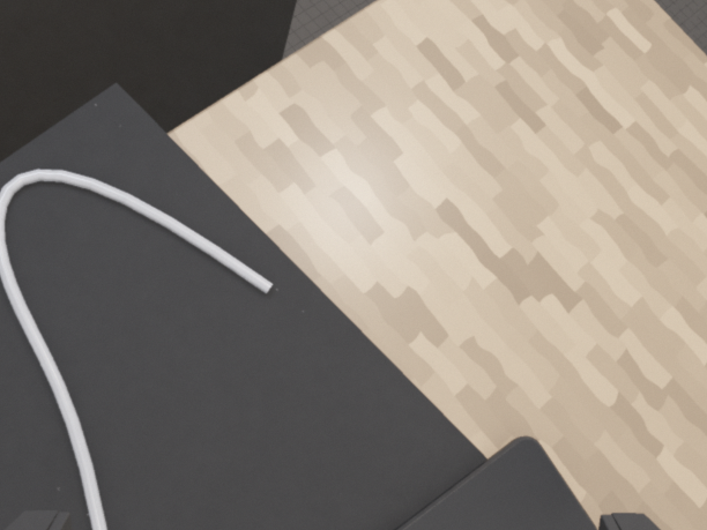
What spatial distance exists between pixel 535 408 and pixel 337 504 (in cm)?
13.0

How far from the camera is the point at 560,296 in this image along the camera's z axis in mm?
467

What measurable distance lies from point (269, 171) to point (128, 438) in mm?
170

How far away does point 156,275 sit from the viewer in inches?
16.27

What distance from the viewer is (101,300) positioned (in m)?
0.402

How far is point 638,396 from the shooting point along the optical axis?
0.458 metres

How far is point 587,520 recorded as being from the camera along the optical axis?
0.418 metres

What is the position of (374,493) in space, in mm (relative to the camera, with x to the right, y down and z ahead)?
(12, 123, 404)

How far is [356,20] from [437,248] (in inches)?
6.45

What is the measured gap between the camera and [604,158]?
507mm

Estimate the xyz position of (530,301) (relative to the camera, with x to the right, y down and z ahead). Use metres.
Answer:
(0.109, 0.023, 0.461)

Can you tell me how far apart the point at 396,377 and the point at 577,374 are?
0.372 ft

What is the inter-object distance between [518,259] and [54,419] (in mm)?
280

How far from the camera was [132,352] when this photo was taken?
398mm

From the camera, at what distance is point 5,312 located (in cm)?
39.0

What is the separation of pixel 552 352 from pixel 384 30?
23.6 centimetres

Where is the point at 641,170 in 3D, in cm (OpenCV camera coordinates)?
(19.7, -6.5, 51.1)

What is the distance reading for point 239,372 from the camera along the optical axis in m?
0.408
